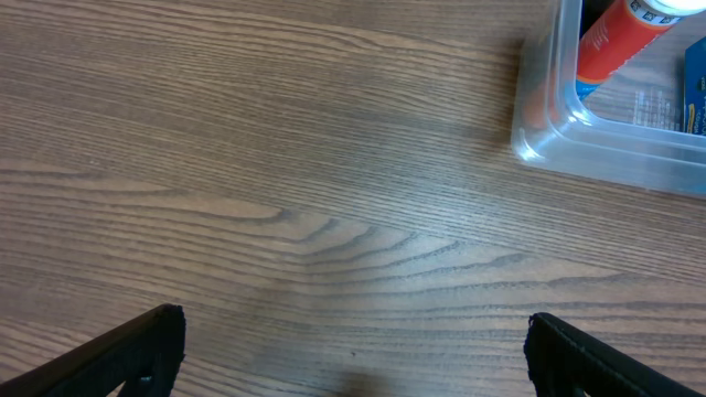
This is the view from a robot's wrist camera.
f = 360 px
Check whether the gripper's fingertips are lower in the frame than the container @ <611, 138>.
Yes.
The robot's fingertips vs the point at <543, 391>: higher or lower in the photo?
Higher.
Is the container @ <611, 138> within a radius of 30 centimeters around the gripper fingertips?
Yes.
